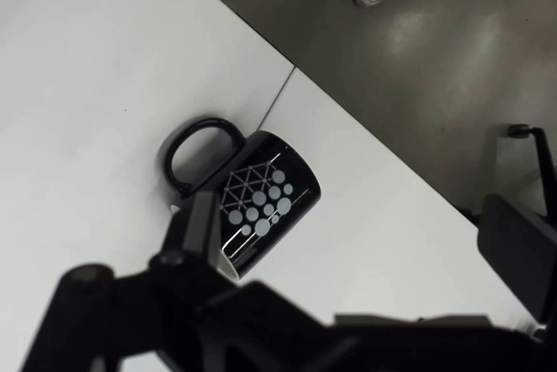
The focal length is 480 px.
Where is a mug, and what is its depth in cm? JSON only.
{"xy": [266, 185], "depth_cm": 36.6}
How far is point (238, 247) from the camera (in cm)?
35.2
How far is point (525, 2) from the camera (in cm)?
188.5
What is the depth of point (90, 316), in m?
0.096
